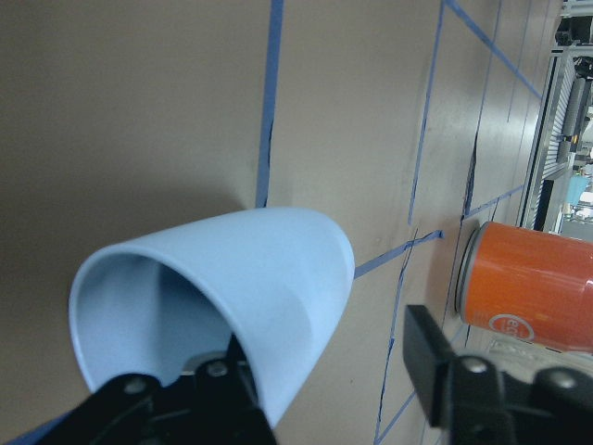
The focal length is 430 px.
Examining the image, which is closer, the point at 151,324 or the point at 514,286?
the point at 151,324

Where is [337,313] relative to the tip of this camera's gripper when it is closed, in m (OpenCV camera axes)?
(0.003, 0.002, 0.032)

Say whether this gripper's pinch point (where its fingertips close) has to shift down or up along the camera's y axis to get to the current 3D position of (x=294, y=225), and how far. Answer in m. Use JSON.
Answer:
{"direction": "up", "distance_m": 0.037}

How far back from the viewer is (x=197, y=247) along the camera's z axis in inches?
5.70

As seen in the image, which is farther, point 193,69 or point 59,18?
point 193,69

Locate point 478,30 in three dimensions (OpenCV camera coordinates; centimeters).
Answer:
(20.8, -22.8, 51.5)

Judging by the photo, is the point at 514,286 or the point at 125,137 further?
the point at 514,286

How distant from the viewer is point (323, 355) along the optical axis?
34.1 centimetres

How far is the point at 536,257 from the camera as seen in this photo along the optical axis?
2.147 ft

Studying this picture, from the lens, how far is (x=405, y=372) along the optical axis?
54.7 cm

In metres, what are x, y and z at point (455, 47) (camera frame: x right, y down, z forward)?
(0.160, -0.183, 0.457)

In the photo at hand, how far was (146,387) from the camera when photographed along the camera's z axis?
101mm

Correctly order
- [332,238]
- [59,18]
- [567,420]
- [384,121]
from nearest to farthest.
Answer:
[567,420]
[59,18]
[332,238]
[384,121]

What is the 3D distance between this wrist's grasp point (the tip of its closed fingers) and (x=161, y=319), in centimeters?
7.9

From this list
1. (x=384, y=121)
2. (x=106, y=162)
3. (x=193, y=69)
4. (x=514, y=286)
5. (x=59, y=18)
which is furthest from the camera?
(x=514, y=286)

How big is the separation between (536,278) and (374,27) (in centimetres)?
49.8

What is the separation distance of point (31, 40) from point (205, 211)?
0.316ft

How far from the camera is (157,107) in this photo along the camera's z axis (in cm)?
17.1

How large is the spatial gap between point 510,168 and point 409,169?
0.608 m

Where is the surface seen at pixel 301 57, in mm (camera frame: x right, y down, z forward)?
(-1, -91, 241)

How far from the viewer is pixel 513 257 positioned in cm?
66.9

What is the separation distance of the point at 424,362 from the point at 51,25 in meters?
0.151

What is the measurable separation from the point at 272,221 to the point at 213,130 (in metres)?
0.051

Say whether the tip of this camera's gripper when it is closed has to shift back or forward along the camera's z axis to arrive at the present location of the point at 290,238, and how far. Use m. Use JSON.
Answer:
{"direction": "forward", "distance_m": 0.020}

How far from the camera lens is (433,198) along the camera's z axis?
498 mm

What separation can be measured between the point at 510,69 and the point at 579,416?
0.753 metres

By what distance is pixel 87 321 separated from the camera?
160mm
